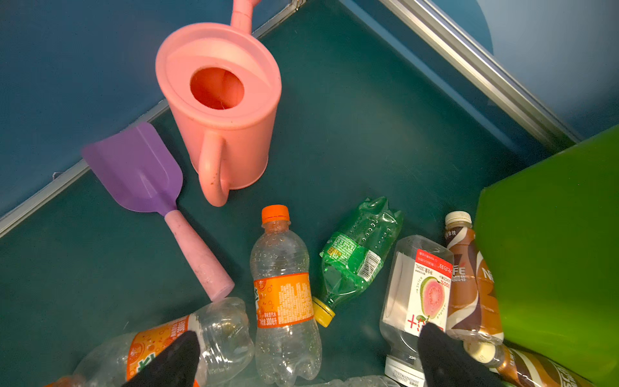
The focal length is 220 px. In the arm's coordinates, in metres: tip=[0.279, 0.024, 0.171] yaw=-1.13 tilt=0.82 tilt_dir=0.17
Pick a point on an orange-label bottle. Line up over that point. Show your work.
Orange-label bottle: at (284, 294)
Going straight down, the gripper lands at: (269, 316)
Offset right in the picture: about 0.012 m
Offset up in the picture: about 0.016 m
Picture right, in the arm's axes = (cos(yaw), sin(yaw)) = (cos(-1.13), sin(-1.13)) = (0.427, -0.904)
Picture up, in the arm's axes = (-sin(yaw), cos(yaw)) = (0.904, 0.427)
Move = offset right * picture right + offset up * picture up = 0.012 * (0.427, -0.904) + 0.016 * (0.904, 0.427) = (0.020, -0.004) m
Goal = tip + move = (0.279, 0.024) + (0.020, -0.004) = (0.299, 0.020) m
Distance to move = sqrt(0.020^2 + (-0.004)^2) = 0.02040 m
Lined up already (within 0.02 m)? 0.02040 >= 0.02, so no
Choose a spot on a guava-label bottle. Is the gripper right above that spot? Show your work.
Guava-label bottle: at (418, 294)
Going straight down, the gripper lands at: (269, 316)
Offset right in the picture: about 0.169 m
Offset up in the picture: about 0.015 m
Picture right, in the arm's axes = (cos(yaw), sin(yaw)) = (cos(-1.13), sin(-1.13)) = (0.427, -0.904)
Picture up, in the arm's axes = (-sin(yaw), cos(yaw)) = (0.904, 0.427)
Move = offset right * picture right + offset up * picture up = 0.169 * (0.427, -0.904) + 0.015 * (0.904, 0.427) = (0.086, -0.146) m
Goal = tip + move = (0.279, 0.024) + (0.086, -0.146) = (0.365, -0.122) m
Distance to move = sqrt(0.086^2 + (-0.146)^2) = 0.169 m
Lined up (within 0.02 m)? 0.169 >= 0.02, so no
